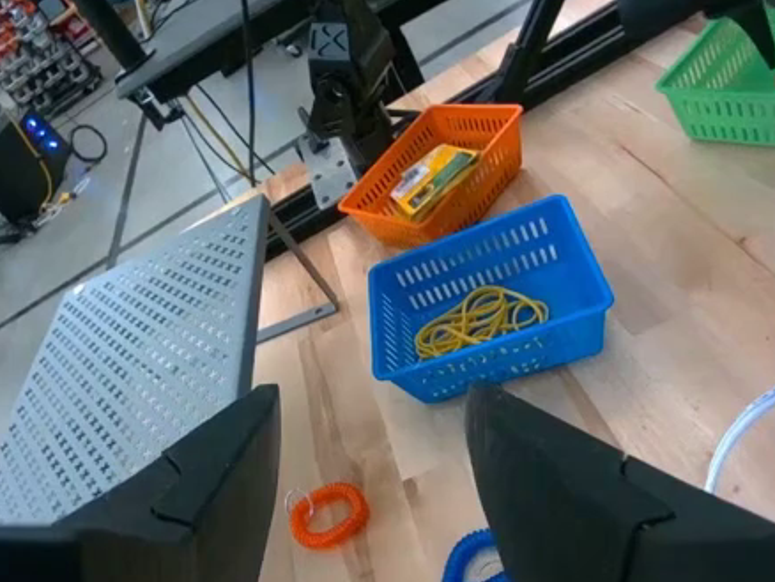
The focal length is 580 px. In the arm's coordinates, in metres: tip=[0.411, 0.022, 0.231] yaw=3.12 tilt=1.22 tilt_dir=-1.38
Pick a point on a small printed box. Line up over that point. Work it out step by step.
Small printed box: at (434, 176)
Going straight down, the gripper lands: below the image
Error right in the image: about -0.014 m
Error up in the image: about 0.373 m
Image right, in the arm's axes = (cos(yaw), sin(yaw)) = (cos(3.12), sin(3.12)) = (-1.000, 0.022)
Image up, in the arm's axes = (-sin(yaw), cos(yaw)) = (-0.022, -1.000)
Move = error right * image right + error up * image up = -0.014 * (-1.000, 0.022) + 0.373 * (-0.022, -1.000) = (0.006, -0.373) m
New position = tip + move = (0.411, 0.022) + (0.006, -0.373) = (0.417, -0.351) m
Distance to move = sqrt(0.006^2 + (-0.373)^2) = 0.373 m
Lined up before the move (within 0.02 m)? 0.373 >= 0.02, so no
